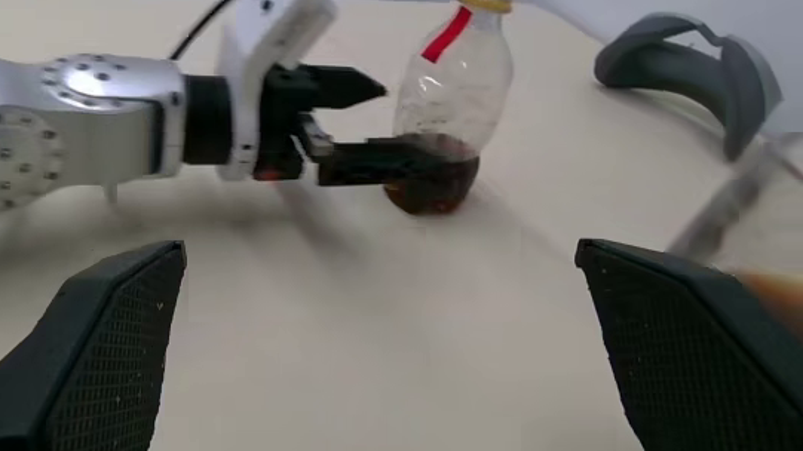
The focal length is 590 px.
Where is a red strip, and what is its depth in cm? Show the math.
Location: (431, 54)
Edge pixels: (427, 58), (468, 11)
Apparent size = √((468 - 427)² + (58 - 11)²) = 62 px
Physical size ≈ 3.6 cm
Distance from the camera = focal length · physical size / apparent size = 590 · 3.6 / 62 = 34.3 cm
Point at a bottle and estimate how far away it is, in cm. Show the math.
Location: (451, 100)
Edge pixels: (404, 76), (503, 109)
Apparent size = √((503 - 404)² + (109 - 76)²) = 104 px
Physical size ≈ 6.7 cm
Distance from the camera = focal length · physical size / apparent size = 590 · 6.7 / 104 = 38.0 cm
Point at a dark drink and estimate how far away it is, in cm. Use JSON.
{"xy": [438, 192], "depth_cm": 39.2}
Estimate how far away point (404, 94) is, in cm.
37.9
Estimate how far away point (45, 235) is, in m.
0.327
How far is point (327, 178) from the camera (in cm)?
33.5
